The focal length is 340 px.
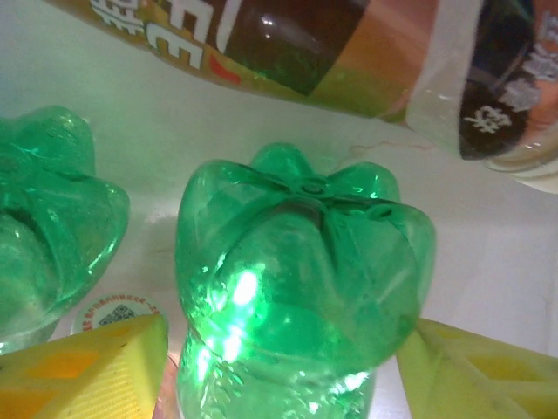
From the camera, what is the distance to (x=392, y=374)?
0.494 feet

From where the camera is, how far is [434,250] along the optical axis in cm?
11.8

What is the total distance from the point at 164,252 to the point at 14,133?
0.063 meters

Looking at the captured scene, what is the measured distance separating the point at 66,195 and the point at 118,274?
7.0 cm

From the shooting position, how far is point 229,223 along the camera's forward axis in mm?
76

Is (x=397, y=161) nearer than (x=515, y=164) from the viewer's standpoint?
No

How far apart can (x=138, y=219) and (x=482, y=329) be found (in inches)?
5.50

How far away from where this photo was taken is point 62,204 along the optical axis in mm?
74

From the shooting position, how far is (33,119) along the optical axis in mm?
88

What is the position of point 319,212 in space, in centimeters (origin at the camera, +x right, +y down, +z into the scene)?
(0.9, 0.1, 7.6)

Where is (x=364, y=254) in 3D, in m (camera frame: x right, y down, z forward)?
(0.019, 0.009, 0.072)

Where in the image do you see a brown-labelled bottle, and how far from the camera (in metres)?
[304,51], 0.053 metres

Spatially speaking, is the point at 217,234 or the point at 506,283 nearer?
the point at 217,234

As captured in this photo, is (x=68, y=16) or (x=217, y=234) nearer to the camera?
(x=217, y=234)

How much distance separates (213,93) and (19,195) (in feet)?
0.185

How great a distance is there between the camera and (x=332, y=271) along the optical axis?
0.228ft

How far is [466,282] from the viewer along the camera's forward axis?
0.412ft

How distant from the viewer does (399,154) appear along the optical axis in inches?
4.17
